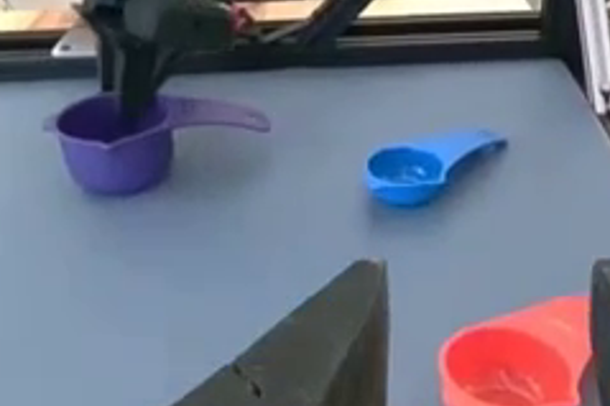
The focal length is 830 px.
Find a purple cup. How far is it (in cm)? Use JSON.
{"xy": [116, 146], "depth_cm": 53.2}
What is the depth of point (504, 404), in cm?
37.8
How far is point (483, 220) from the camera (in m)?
0.533
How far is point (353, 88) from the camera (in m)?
0.709
